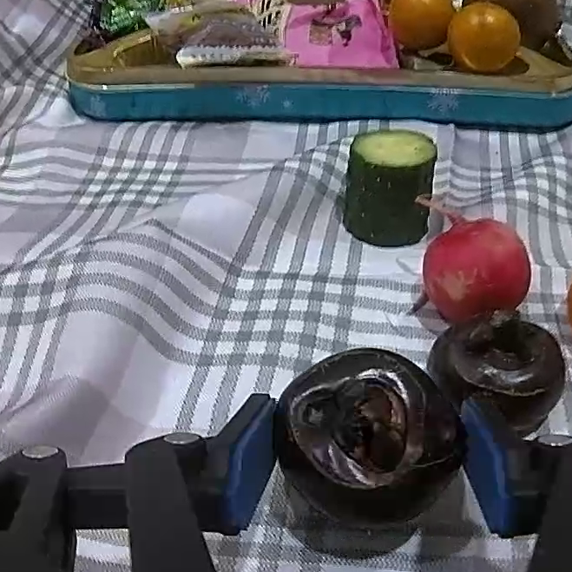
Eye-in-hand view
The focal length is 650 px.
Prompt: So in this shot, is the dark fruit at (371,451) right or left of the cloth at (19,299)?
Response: Right.

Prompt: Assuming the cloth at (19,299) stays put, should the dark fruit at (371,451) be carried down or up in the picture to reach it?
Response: Up.

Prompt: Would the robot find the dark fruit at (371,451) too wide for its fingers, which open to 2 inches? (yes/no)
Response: No.

